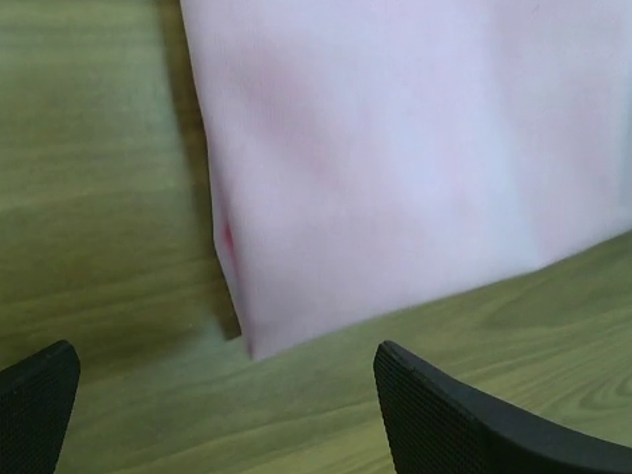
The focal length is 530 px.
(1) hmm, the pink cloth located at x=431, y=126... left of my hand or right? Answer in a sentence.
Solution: To reach the pink cloth, the hand has to go right.
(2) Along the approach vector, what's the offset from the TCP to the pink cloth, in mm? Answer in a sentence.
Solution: Along the tool axis, the pink cloth sits beyond the tool tip by 80 mm.
